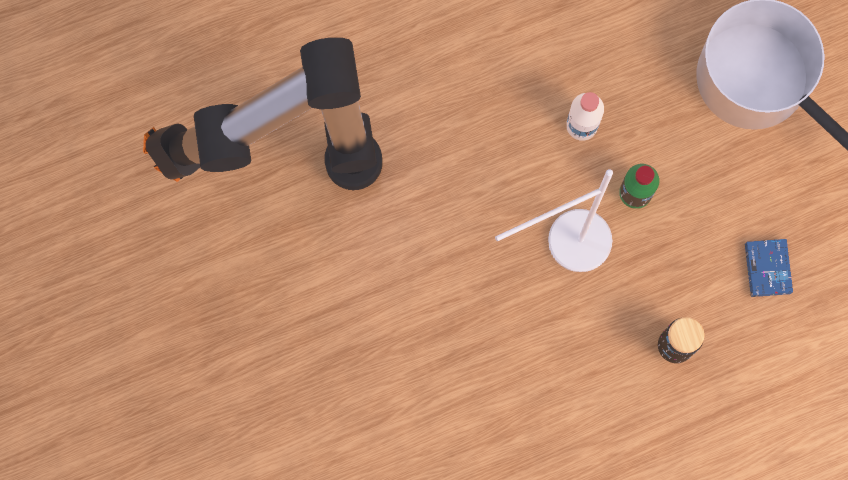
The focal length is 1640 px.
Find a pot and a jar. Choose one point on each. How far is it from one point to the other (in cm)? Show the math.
Pot: at (763, 67), depth: about 286.7 cm
Jar: at (681, 340), depth: about 264.4 cm
Offset across the image: about 49.7 cm
Depth offset = 286.7 - 264.4 = 22.3 cm
Distance = sqrt(offset across the image^2 + depth offset^2) = sqrt(49.7^2 + 22.3^2) = 54.5 cm
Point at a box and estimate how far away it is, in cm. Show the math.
Pixel: (768, 268)
Edges: (765, 240), (772, 295)
Span in pixels = sqrt((772 - 765)^2 + (295 - 240)^2) = 55 px
Real span: about 9.4 cm
Depth = focal length * real span / span in pixels = 1640 * 9.4 / 55 = 280.3 cm
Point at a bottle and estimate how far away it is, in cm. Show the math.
Pixel: (639, 186)
Edges: (624, 178), (654, 193)
Span in pixels = sqrt((654 - 624)^2 + (193 - 178)^2) = 34 px
Real span: about 5.6 cm
Depth = focal length * real span / span in pixels = 1640 * 5.6 / 34 = 270.1 cm
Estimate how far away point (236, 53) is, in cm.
288.0
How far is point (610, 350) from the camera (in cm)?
276.9
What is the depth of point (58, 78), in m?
2.872
